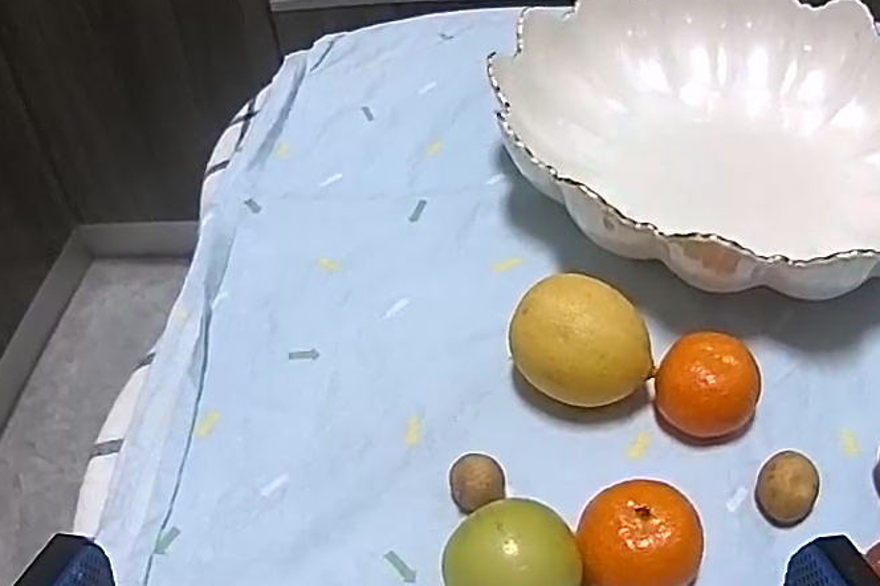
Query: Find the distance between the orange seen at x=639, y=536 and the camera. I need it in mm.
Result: 270 mm
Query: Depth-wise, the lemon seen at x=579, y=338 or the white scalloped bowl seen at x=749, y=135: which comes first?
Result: The lemon
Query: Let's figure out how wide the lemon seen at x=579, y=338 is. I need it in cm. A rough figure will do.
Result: 6 cm
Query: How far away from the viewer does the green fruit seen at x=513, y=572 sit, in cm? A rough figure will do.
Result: 26 cm
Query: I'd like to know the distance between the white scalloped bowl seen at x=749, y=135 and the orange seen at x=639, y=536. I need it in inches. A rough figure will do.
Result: 12 in
